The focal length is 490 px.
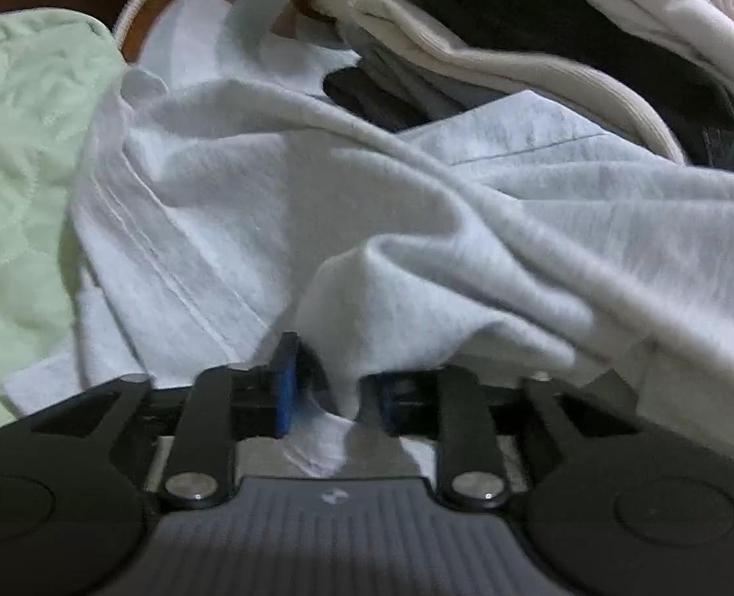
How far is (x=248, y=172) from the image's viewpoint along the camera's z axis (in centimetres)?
15.6

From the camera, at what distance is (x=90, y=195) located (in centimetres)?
16.6

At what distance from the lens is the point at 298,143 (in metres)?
0.15

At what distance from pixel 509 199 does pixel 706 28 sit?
0.557 ft

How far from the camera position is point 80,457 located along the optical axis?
0.06 m

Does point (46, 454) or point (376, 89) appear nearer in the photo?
point (46, 454)

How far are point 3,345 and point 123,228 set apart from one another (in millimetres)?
89

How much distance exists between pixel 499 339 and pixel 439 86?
0.698 feet

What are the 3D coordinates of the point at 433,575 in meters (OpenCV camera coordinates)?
(0.008, 0.033, 0.050)

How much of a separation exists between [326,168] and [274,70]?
13.02 inches

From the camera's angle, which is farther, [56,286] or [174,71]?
[174,71]

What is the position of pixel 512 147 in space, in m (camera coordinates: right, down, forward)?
(0.048, -0.048, 0.148)

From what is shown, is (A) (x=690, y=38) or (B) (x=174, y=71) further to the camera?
(B) (x=174, y=71)

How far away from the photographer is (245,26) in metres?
0.39

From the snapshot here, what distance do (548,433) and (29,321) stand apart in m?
0.21

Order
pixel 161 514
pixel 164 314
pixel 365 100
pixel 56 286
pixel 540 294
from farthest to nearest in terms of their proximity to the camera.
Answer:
pixel 365 100
pixel 56 286
pixel 164 314
pixel 540 294
pixel 161 514

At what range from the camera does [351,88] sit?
1.014 ft

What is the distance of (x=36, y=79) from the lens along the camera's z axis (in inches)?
9.39

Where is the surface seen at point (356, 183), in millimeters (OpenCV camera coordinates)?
(-3, -34, 142)

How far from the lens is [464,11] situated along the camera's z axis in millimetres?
262

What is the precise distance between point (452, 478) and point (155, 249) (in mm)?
138

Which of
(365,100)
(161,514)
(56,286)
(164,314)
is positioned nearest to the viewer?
(161,514)

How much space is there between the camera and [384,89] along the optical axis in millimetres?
305
